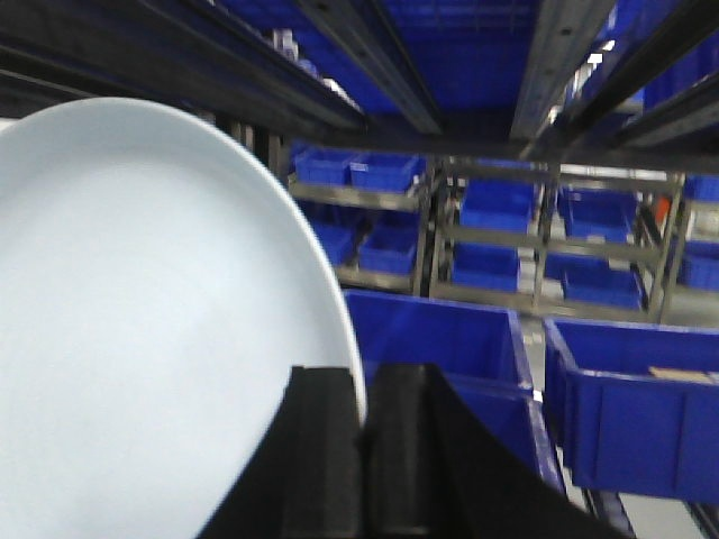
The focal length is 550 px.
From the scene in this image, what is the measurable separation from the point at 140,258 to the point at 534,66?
0.409 m

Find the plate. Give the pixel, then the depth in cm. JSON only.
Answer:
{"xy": [146, 337], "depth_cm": 15.5}

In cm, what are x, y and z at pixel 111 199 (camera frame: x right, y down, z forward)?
(-6.7, -1.4, 15.2)

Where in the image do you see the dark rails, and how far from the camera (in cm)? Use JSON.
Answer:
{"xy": [372, 44], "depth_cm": 45.5}

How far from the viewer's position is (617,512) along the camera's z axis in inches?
28.13

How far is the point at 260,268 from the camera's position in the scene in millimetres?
142

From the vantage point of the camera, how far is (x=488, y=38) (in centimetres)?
57.2

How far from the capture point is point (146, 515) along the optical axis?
0.502ft

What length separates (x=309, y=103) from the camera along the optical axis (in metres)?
0.744

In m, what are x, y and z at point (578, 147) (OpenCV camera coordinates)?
(0.354, -0.167, 0.906)

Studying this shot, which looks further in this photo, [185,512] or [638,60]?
[638,60]

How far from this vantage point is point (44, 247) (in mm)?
158

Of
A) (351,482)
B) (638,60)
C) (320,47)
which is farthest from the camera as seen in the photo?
(320,47)

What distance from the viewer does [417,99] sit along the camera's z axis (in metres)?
0.673

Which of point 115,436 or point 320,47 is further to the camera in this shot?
point 320,47

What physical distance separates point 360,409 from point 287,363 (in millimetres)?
45

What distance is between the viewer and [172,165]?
14.5 cm

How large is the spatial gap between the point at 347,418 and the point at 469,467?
2.5 centimetres

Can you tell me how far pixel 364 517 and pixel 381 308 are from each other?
3.300 ft
